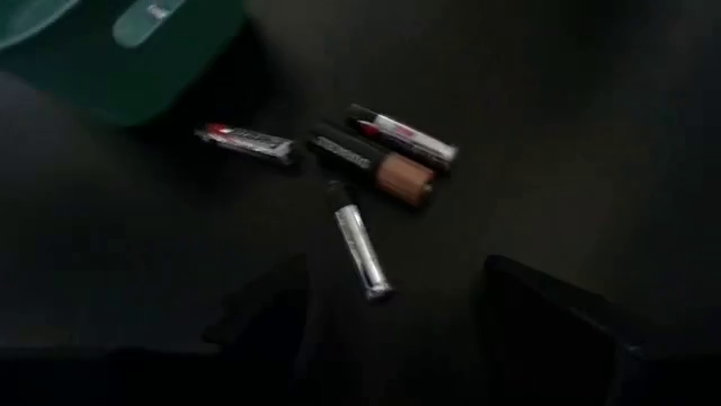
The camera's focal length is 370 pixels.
Prompt: Nearer to camera: the point at 45,311, or the point at 639,175?
Response: The point at 639,175.

Prompt: please estimate depth for the teal tray @ 124,51
Response: 5.2 inches.

Prompt: Distance from camera to the point at 107,177 minus distance to the black table @ 563,135: what is it?
Response: 1.2 inches.

Prompt: For the point at 408,82 and the point at 514,220, which is farther from the camera?
Response: The point at 408,82.

Prompt: Range to the point at 95,314?
Response: 5.5 inches.

Prompt: So how far away from us is the point at 697,219 in this picture?
Response: 4.6 inches.

Prompt: In the actual world, the black table @ 563,135 is how far from the teal tray @ 124,51?
Response: 6.4 inches.

